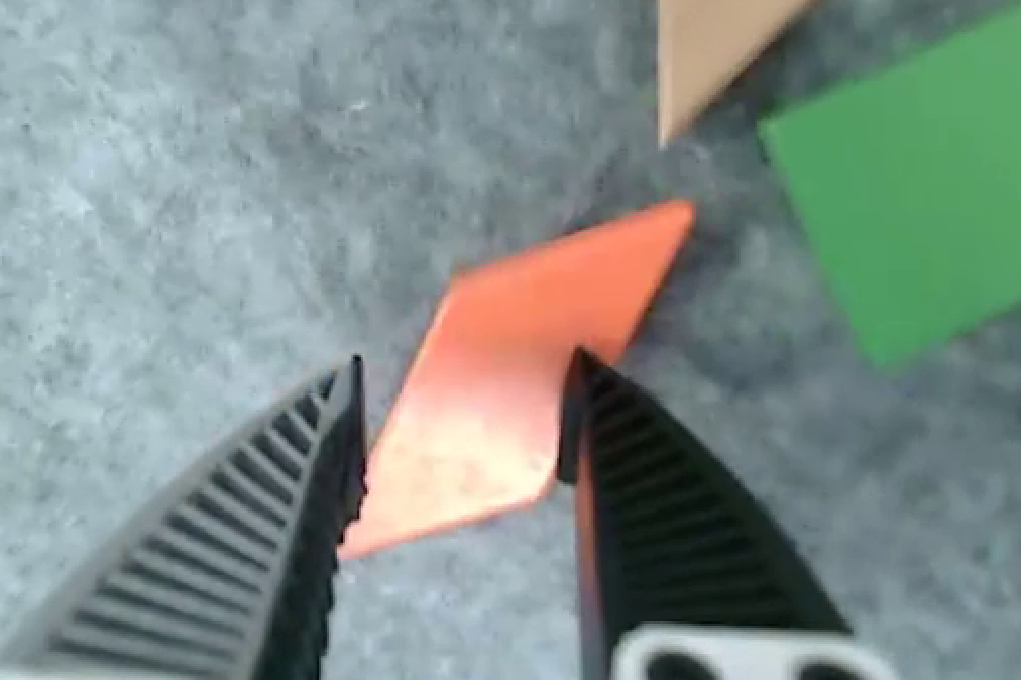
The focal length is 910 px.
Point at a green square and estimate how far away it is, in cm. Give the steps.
Pixel: (947, 178)
Edge pixels: (907, 62), (1016, 303)
Size in pixels = √((1016 - 907)² + (303 - 62)²) = 265 px
Real size ≈ 3.4 cm
Distance = focal length × real size / size in pixels = 910 × 3.4 / 265 = 11.7 cm
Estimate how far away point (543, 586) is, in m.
0.148
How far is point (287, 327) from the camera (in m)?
0.138
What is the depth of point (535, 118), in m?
0.131
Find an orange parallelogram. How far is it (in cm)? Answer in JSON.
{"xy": [463, 455], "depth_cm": 13.3}
